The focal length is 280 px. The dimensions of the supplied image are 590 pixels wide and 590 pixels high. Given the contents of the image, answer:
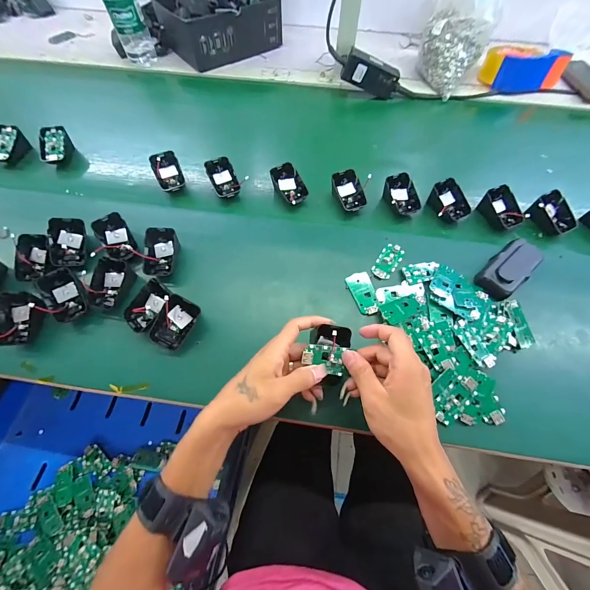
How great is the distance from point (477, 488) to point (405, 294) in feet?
2.930

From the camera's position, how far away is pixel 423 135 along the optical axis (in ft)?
2.281

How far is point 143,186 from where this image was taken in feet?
1.710

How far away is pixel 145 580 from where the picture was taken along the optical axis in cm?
26.3

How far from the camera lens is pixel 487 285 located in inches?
15.97

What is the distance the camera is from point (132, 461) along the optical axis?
52.1cm

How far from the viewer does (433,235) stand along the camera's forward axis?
1.575 feet

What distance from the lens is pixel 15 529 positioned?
1.550ft

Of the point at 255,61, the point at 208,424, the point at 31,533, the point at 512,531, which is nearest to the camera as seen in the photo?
the point at 208,424

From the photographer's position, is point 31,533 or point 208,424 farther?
point 31,533

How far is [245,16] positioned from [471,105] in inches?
21.70

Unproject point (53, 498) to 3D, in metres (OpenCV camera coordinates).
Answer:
(-0.417, 0.351, 0.489)

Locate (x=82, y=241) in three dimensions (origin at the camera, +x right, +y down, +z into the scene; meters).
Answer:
(-0.324, -0.082, 0.433)

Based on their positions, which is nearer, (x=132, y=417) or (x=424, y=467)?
(x=424, y=467)

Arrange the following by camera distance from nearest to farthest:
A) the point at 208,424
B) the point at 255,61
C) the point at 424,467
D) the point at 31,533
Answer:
the point at 424,467 < the point at 208,424 < the point at 31,533 < the point at 255,61

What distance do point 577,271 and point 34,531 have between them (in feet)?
3.166

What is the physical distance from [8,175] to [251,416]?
2.215 feet

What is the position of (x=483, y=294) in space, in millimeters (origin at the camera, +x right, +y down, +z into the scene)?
(263, 0, 398)

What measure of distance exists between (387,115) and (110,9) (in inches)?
25.02

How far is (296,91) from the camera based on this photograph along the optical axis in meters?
0.715

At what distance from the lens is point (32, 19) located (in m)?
0.808

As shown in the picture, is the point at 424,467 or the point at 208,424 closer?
the point at 424,467

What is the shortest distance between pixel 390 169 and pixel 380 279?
466 millimetres
